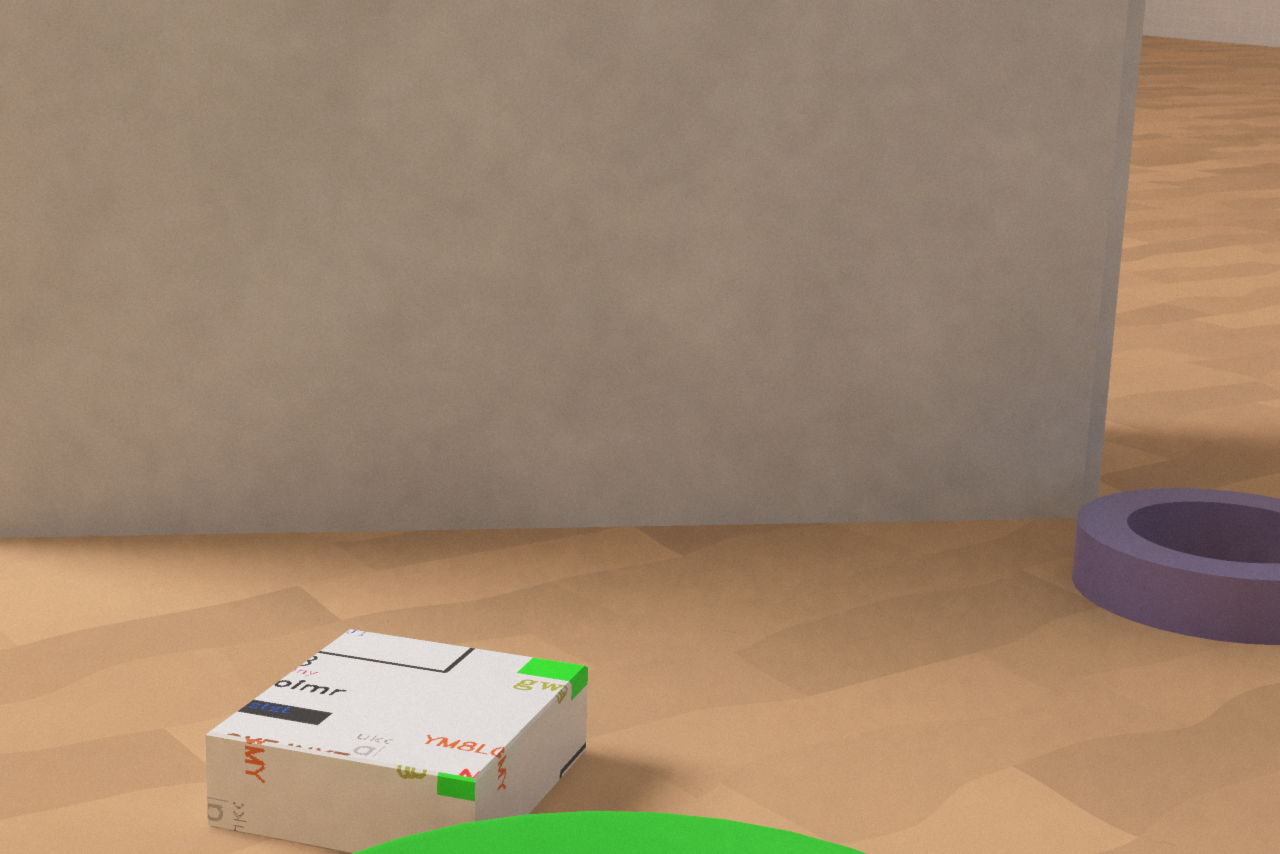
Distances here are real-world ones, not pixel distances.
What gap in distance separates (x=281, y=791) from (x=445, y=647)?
83 millimetres

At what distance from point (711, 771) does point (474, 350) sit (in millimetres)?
252

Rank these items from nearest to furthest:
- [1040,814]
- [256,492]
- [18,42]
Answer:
[1040,814], [18,42], [256,492]

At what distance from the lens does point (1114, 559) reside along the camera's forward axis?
2.348 ft

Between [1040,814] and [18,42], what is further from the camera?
[18,42]

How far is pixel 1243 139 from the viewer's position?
92.57 inches

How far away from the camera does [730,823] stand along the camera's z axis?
498 mm

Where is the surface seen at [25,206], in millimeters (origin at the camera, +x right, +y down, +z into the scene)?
(-229, -82, 732)

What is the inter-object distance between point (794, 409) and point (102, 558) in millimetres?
278

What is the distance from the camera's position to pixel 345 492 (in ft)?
2.557

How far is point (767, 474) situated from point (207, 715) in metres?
0.283

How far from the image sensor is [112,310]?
746 millimetres

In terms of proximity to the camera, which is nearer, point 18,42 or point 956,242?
point 18,42

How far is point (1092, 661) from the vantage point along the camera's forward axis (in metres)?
0.672

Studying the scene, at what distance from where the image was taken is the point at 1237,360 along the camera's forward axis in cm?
114.7

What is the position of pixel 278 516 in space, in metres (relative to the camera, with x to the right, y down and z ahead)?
(-0.143, 0.035, 0.777)

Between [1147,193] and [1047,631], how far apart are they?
4.047 ft

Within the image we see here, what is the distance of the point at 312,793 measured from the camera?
51.7 cm

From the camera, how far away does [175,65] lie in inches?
28.62

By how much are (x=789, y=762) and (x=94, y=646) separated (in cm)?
23.9

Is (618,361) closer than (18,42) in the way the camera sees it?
No

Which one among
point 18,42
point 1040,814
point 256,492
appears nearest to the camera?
point 1040,814

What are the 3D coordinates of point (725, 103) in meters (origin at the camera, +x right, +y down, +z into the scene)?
(0.033, -0.126, 0.763)
